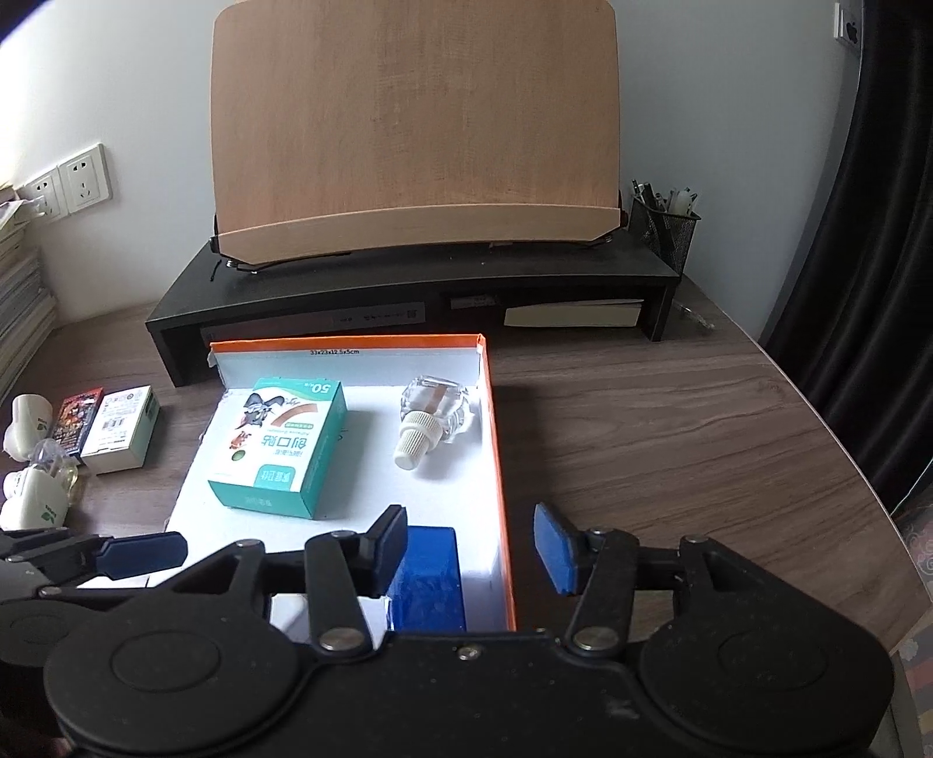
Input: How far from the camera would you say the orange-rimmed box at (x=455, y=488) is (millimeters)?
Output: Looks like 277 mm.
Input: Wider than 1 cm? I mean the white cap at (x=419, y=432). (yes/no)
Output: Yes
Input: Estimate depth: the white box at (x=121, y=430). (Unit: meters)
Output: 0.271 m or so.
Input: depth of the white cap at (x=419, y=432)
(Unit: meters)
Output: Its depth is about 0.278 m.
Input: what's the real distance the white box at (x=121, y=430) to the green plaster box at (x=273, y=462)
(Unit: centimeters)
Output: Just about 16.6 cm.
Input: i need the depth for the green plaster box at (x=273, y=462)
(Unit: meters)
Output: Its depth is about 0.248 m.
